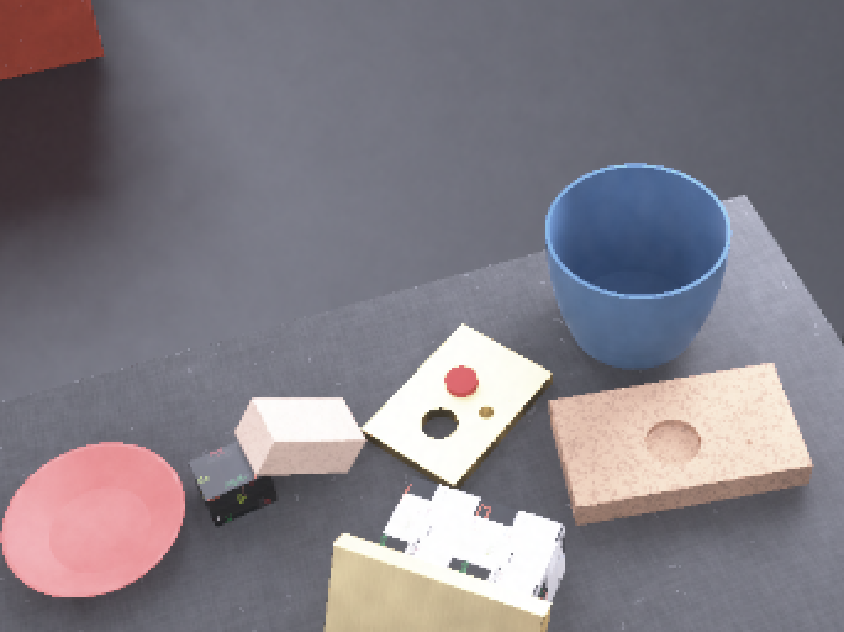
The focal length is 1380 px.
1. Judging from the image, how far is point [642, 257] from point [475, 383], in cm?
21.2 cm
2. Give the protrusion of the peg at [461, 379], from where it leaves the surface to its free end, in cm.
0.7 cm
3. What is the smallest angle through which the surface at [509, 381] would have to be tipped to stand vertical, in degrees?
90 degrees
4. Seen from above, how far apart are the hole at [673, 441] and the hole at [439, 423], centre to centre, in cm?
19.9 cm
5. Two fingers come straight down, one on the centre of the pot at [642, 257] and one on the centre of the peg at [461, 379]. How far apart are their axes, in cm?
17.4 cm
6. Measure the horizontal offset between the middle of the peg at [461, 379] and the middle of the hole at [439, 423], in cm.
4.5 cm
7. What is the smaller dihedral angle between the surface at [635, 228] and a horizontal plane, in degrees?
79 degrees
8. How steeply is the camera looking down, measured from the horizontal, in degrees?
49 degrees
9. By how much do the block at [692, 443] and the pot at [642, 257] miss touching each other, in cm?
2.7 cm
